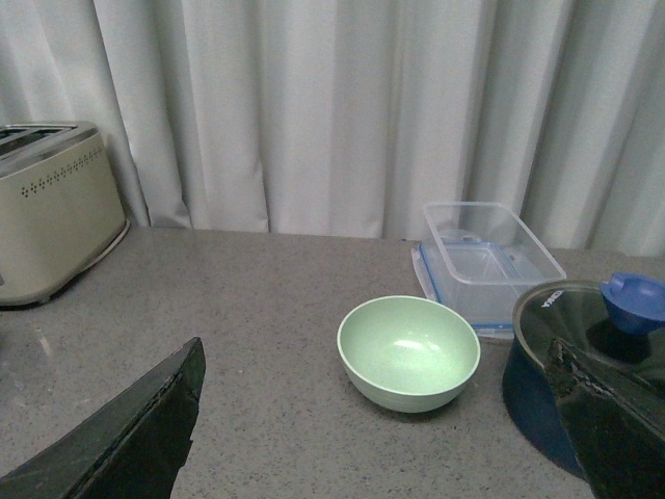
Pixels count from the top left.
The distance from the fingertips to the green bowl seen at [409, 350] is 0.36 m.
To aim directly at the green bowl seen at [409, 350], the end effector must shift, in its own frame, down.
